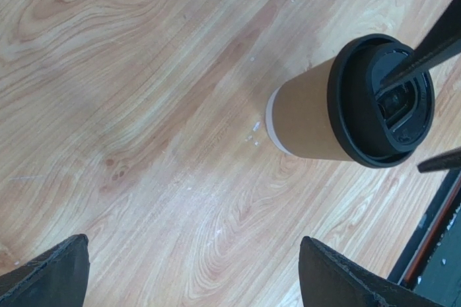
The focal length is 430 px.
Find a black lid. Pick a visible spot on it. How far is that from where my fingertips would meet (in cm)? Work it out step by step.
Where the fingertips would meet: pixel (193, 251), depth ≈ 14.9 cm
Black lid: pixel (382, 123), depth ≈ 26.1 cm
Forward = object depth - fingertip depth = 26.1 - 14.9 = 11.2 cm
Right of the fingertips ≈ 11.5 cm
Down from the fingertips ≈ -6.3 cm
Straight-line distance = sqrt(forward^2 + right^2 + down^2) = sqrt(11.2^2 + 11.5^2 + (-6.3)^2) = 17.2 cm
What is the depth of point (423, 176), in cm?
45.0
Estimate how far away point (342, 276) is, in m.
0.106
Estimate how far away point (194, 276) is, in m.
0.327
